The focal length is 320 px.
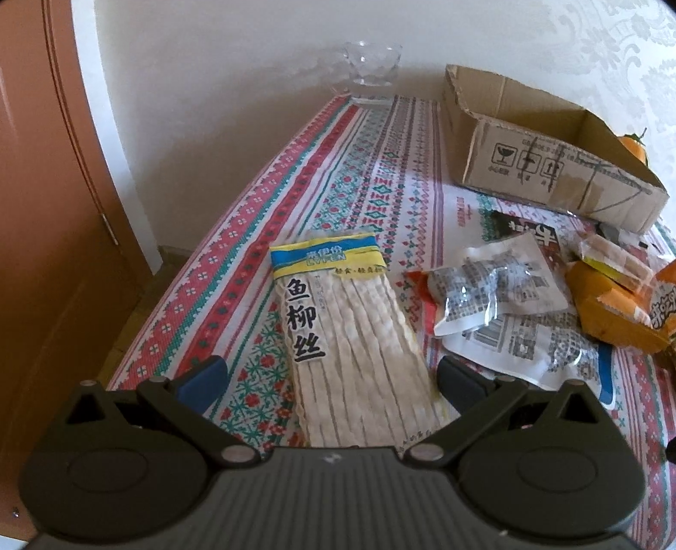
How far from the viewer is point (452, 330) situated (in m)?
0.164

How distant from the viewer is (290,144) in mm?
324

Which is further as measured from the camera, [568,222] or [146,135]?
[146,135]

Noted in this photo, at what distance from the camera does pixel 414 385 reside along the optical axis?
5.38 inches

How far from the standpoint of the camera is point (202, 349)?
0.507ft

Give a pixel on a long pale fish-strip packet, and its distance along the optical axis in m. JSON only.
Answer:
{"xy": [349, 334], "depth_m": 0.156}

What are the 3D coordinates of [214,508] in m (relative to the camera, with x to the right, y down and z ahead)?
(-0.021, 0.040, 0.041)

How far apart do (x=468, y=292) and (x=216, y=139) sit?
1.994 ft

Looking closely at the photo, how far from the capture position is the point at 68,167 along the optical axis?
0.480 m

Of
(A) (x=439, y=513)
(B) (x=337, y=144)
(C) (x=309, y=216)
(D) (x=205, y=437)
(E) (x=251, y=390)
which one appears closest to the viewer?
(A) (x=439, y=513)

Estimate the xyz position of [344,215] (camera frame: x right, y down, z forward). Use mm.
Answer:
(5, -45, 238)

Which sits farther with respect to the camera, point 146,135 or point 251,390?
point 146,135

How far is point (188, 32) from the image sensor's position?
16.58 inches

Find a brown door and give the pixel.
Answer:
[39, 209]

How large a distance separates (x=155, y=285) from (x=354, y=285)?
892mm

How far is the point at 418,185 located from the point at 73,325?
0.782m

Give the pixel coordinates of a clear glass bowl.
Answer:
[373, 69]

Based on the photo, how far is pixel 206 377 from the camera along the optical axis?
11.1cm

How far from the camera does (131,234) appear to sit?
2.457 feet

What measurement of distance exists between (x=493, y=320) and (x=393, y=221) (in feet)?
0.340

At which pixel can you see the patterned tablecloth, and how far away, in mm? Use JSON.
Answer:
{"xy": [358, 175], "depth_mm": 269}
